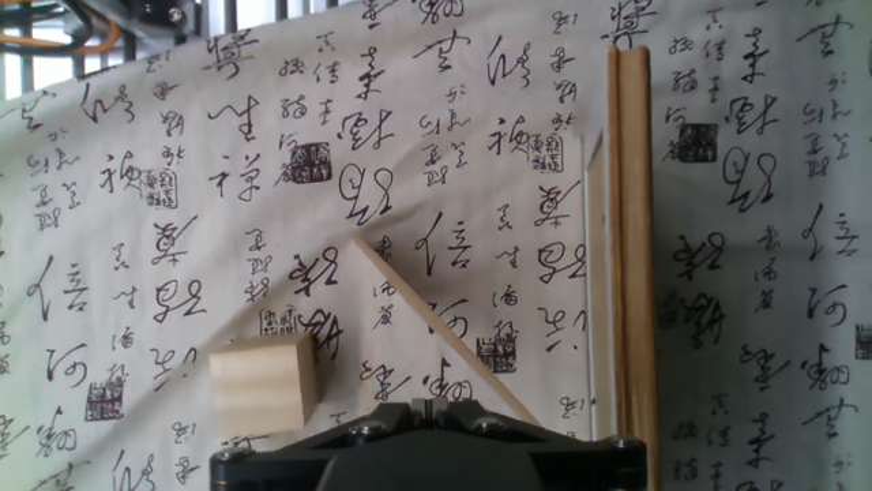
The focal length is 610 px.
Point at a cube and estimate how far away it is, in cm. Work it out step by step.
Pixel: (262, 368)
Opposite edges: (213, 390), (315, 380)
Apparent size = √((315 - 213)² + (390 - 380)²) = 102 px
Real size ≈ 7.0 cm
Depth = focal length · real size / apparent size = 610 · 7.0 / 102 = 41.9 cm
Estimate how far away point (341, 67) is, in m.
0.477
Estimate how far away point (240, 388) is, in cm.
43.2
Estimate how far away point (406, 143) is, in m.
0.477
